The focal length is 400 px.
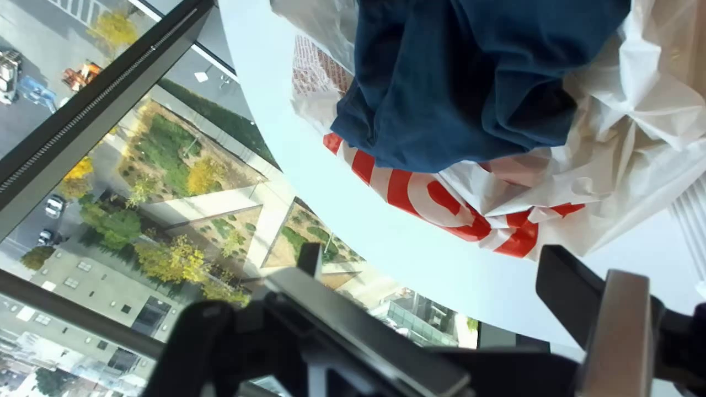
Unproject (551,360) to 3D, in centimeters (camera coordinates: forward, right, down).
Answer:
(9.2, 4.5, 3.6)

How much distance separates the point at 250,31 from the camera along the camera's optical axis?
40.1cm

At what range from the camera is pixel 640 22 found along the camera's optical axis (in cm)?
21.3

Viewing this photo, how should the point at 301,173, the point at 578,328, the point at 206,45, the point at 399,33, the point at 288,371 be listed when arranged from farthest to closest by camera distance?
1. the point at 206,45
2. the point at 301,173
3. the point at 399,33
4. the point at 578,328
5. the point at 288,371

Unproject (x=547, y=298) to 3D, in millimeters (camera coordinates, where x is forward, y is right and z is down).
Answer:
(155, 74, 37)

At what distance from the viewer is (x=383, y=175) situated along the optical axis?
43.2cm

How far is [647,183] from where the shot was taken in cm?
30.6

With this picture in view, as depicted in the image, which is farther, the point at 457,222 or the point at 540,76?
the point at 457,222

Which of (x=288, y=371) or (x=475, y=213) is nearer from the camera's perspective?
(x=288, y=371)

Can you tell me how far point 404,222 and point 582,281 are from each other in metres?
0.419

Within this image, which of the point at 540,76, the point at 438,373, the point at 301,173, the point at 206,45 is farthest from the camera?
the point at 206,45

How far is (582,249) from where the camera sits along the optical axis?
35.1cm

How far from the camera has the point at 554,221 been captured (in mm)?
378

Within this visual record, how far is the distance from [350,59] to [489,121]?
0.124 m

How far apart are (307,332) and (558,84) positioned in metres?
0.246

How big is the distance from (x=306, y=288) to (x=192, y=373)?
0.041 m

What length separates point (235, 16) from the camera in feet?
1.291

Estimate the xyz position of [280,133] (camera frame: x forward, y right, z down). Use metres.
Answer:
(0.498, -0.092, -0.084)

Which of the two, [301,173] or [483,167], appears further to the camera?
[301,173]

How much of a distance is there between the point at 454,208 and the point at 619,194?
14.4 cm

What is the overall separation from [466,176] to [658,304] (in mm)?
276

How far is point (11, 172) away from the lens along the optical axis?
28.59 inches

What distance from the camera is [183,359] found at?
0.085 metres
